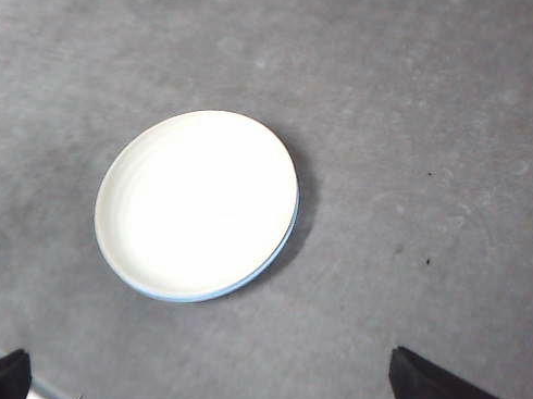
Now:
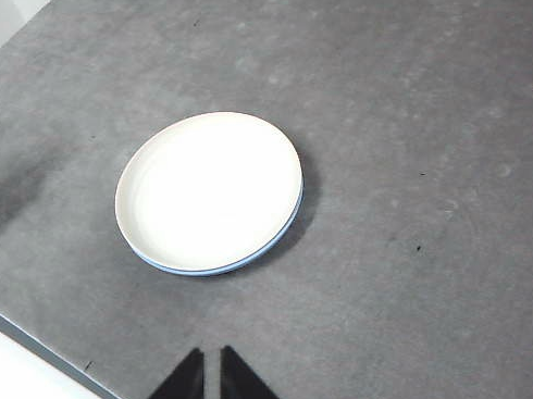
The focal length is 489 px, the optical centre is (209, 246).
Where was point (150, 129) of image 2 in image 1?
[130, 127]
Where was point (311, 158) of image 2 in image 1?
[306, 157]
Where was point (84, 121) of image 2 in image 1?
[58, 118]
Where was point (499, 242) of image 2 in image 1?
[516, 253]
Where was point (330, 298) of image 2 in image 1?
[333, 321]
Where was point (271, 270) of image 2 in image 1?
[268, 289]
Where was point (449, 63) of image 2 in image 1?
[456, 38]
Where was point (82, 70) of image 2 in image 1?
[52, 57]
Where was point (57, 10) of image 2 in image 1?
out of view
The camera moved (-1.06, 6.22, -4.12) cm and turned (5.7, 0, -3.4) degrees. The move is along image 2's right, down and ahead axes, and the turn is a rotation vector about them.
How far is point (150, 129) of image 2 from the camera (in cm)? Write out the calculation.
Match in image 1: (130, 127)
Lens distortion: small
Corrected for the turn = (130, 127) rotated by (-5.7, 0, 3.4) degrees = (137, 173)
Shift in y = 173 - 129 = 44 px
Pixels from centre = 173 - 246 = -73 px
Depth = (focal length * move down - pixels from centre * move ahead) / shift = (489 * 6.22 - (-73) * (-4.12)) / 44 = (3041.58 - 300.76) / 44 = 2740.82 / 44 = 62.3 cm
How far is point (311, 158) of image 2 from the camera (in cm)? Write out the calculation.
Match in image 1: (306, 157)
Lens distortion: small
Corrected for the turn = (306, 157) rotated by (-5.7, 0, 3.4) degrees = (308, 212)
Shift in y = 212 - 158 = 54 px
Pixels from centre = 212 - 246 = -34 px
Depth = (focal length * move down - pixels from centre * move ahead) / shift = (489 * 6.22 - (-34) * (-4.12)) / 54 = (3041.58 - 140.08) / 54 = 2901.5 / 54 = 53.7 cm
